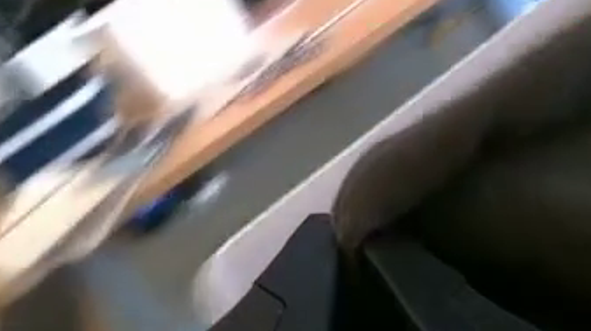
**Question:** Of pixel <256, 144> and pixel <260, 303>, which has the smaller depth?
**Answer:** Pixel <260, 303>

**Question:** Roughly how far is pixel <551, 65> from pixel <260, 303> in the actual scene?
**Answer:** 0.072 metres

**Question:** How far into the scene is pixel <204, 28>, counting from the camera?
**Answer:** 1.311 metres

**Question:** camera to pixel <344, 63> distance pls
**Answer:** 0.994 metres

